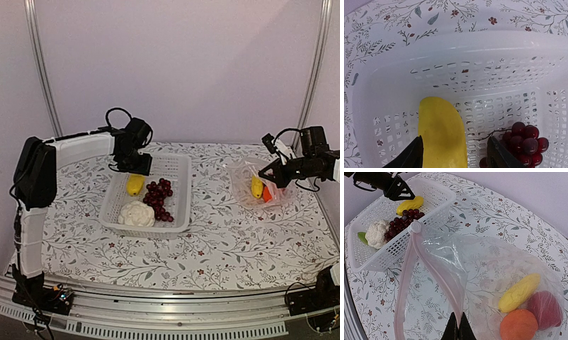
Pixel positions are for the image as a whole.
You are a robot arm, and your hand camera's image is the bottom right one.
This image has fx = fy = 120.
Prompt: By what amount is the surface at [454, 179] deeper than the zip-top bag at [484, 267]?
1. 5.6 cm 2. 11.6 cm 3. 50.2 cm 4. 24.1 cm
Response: 4

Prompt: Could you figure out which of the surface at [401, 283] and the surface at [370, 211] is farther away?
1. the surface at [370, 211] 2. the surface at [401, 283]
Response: 1

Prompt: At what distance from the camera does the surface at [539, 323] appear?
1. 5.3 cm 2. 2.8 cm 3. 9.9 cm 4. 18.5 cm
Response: 4

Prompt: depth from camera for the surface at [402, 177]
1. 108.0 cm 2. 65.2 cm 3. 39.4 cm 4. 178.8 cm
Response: 2

